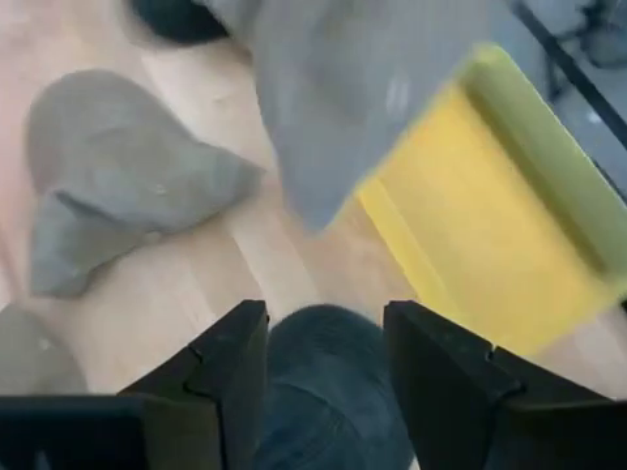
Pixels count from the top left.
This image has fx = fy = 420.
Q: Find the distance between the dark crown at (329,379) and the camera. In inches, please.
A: Roughly 12.9 in.
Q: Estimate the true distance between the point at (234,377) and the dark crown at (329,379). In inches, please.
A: My estimate is 11.0 in.
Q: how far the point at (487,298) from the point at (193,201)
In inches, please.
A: I get 11.2 in.
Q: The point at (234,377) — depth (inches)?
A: Maybe 2.6 in.
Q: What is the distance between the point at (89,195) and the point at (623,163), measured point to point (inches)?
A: It comes to 66.7 in.
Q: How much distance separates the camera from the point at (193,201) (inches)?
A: It's 13.9 in away.
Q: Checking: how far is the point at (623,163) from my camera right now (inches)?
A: 58.4 in or so.
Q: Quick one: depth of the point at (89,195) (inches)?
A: 12.3 in.
